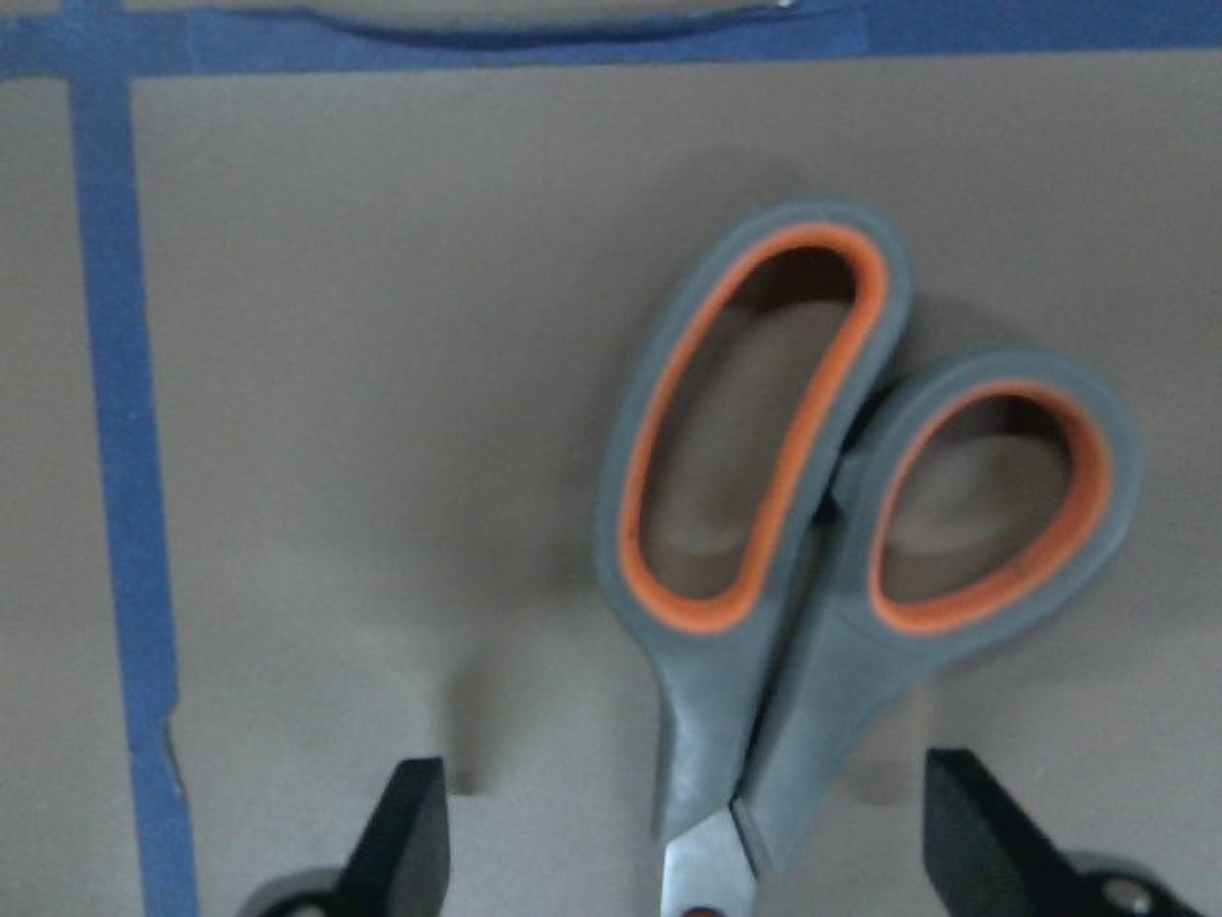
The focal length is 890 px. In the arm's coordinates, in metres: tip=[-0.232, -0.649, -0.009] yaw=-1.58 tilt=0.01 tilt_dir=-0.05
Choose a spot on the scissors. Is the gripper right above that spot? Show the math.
Scissors: at (766, 715)
Spot straight below the gripper: (680, 781)
Error right in the picture ≈ 0.013 m
Error up in the picture ≈ 0.017 m
Picture right, in the arm's axes = (cos(yaw), sin(yaw)) = (cos(-1.58), sin(-1.58)) = (-0.009, -1.000)
Picture up, in the arm's axes = (-sin(yaw), cos(yaw)) = (1.000, -0.009)
Move = error right · picture right + error up · picture up = 0.013 · (-0.009, -1.000) + 0.017 · (1.000, -0.009) = (0.017, -0.013) m
Goal = tip + move = (-0.232, -0.649) + (0.017, -0.013) = (-0.215, -0.662) m
Length of the move = √(0.017² + (-0.013)²) = 0.021 m
Lined up (within 0.02 m)? 0.021 ≥ 0.02, so no
